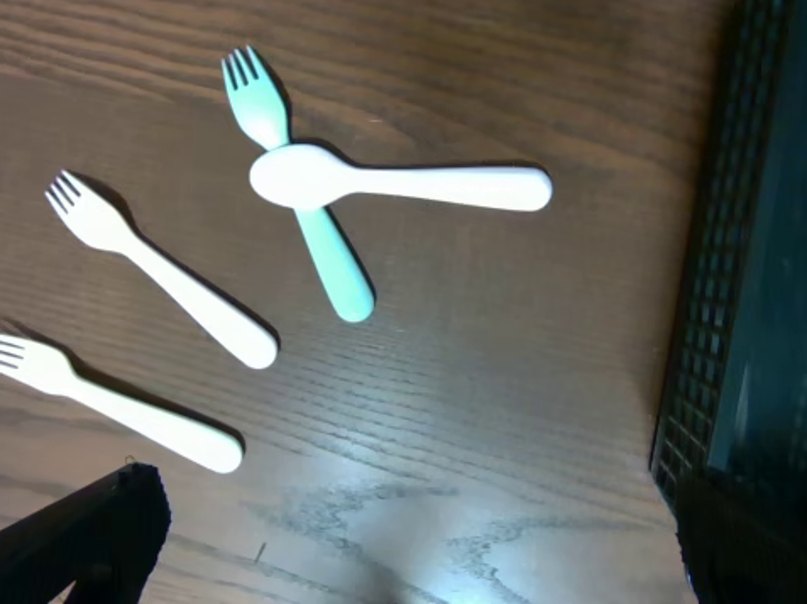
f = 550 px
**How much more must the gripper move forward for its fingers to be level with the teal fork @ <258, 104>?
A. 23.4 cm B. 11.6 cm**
A

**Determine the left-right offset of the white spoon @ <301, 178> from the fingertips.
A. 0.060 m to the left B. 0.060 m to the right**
A

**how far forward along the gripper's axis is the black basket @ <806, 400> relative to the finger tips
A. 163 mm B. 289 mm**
A

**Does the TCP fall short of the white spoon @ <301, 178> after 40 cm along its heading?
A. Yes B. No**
B

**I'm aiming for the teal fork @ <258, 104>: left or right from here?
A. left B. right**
A

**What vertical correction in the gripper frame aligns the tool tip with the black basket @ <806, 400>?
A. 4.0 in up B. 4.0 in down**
B

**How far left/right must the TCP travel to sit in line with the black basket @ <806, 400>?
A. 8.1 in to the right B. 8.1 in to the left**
A

